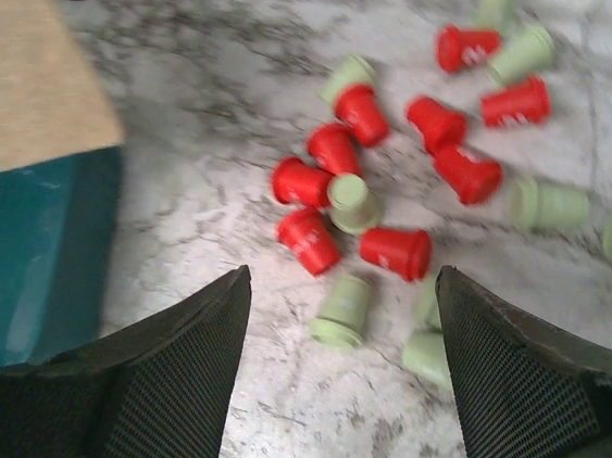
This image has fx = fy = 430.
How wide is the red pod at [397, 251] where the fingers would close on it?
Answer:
About 2.7 cm across.
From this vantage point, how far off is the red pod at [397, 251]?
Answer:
Roughly 26.9 cm from the viewpoint.
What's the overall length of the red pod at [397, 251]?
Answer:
Looks like 4.6 cm.
